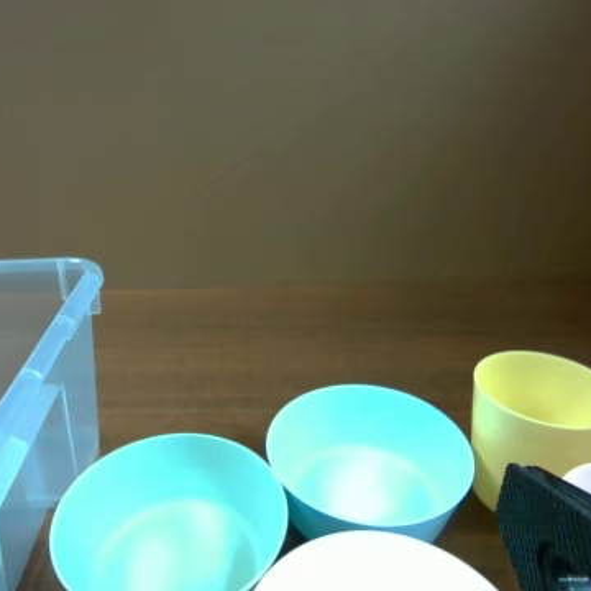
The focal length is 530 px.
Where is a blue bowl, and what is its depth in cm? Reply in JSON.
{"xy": [169, 522], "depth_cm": 31.7}
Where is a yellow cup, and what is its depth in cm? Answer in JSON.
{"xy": [549, 404], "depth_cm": 33.8}
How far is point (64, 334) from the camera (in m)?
0.257
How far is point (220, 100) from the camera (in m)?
0.551
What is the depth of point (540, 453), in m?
0.286
